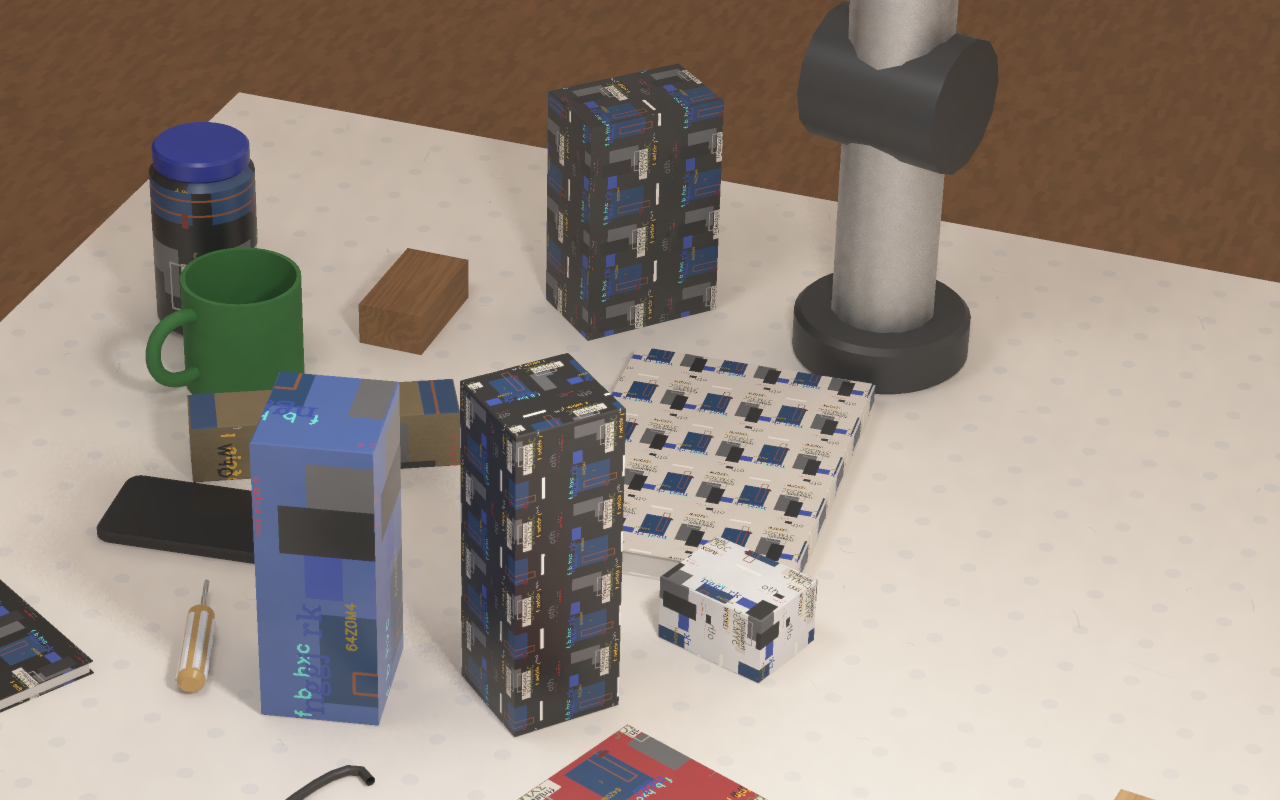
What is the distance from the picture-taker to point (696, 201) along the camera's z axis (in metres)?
2.269

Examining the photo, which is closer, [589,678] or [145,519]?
[589,678]

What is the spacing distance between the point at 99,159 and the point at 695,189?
175.8cm

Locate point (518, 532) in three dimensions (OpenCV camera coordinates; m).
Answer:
(-0.066, 0.072, 1.830)

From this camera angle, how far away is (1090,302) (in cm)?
234.4

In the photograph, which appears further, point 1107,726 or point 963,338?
point 963,338

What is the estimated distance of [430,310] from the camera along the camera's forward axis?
2261 millimetres

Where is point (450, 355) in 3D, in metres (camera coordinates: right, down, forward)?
(-0.128, -0.030, 2.262)

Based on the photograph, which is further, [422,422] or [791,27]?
[791,27]

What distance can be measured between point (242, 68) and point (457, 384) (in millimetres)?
1945

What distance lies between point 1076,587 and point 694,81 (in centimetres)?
45.6

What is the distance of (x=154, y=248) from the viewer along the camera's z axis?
2.256 m

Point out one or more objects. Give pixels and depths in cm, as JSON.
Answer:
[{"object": "mug", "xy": [234, 323], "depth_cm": 216.3}]

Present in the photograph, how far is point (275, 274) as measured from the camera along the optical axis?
2.224 metres

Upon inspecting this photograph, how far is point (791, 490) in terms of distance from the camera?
2.096m

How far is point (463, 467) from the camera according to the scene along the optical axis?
1873 mm

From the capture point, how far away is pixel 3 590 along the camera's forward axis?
1.998 m

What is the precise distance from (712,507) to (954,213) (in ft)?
5.889
